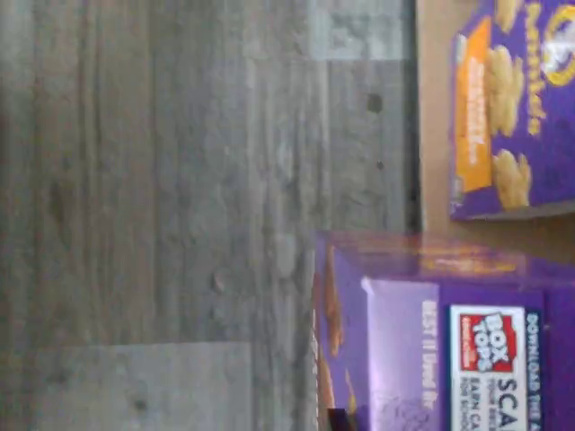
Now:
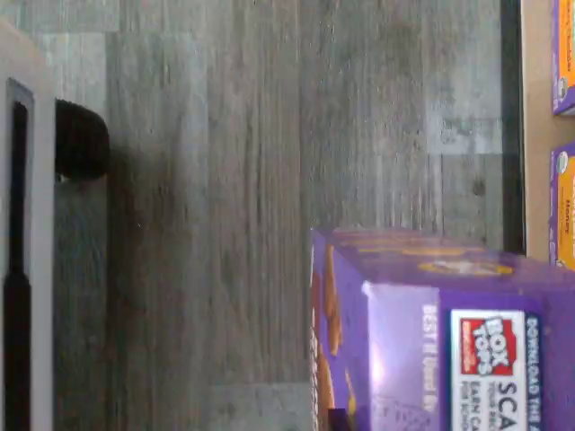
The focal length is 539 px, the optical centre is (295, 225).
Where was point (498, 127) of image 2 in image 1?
[397, 29]
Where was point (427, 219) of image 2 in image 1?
[311, 140]
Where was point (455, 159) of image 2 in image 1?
[345, 66]
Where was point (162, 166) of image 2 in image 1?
out of view
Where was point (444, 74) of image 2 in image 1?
out of view
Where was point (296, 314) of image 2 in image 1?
[146, 259]
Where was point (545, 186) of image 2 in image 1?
[444, 88]
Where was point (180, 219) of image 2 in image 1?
out of view
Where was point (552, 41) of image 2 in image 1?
out of view
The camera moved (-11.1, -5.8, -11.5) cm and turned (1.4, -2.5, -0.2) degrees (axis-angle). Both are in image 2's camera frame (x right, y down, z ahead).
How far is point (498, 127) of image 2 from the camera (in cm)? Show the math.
Match in image 1: (397, 29)
Lens distortion: small
Without the rotation = (397, 29) rotated by (-1.4, 2.5, 0.2) degrees = (421, 42)
Shift in y = 42 − 127 = -85 px
Pixels from centre = 42 − 225 = -183 px
Depth = (focal length × move down − pixels from centre × move ahead) / shift = (539 × (-5.8) − (-183) × (-11.5)) / (-85) = (-3126.2 − 2104.5) / (-85) = -5230.7 / (-85) = 61.5 cm
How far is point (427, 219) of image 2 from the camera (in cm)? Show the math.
Match in image 1: (311, 140)
Lens distortion: small
Without the rotation = (311, 140) rotated by (-1.4, 2.5, 0.2) degrees = (335, 153)
Shift in x = 335 − 427 = -92 px
Pixels from centre = 335 − 295 = 40 px
Depth = (focal length × move right − pixels from centre × move ahead) / shift = (539 × (-11.1) − 40 × (-11.5)) / (-92) = (-5982.9 − (-460)) / (-92) = -5522.9 / (-92) = 60.0 cm
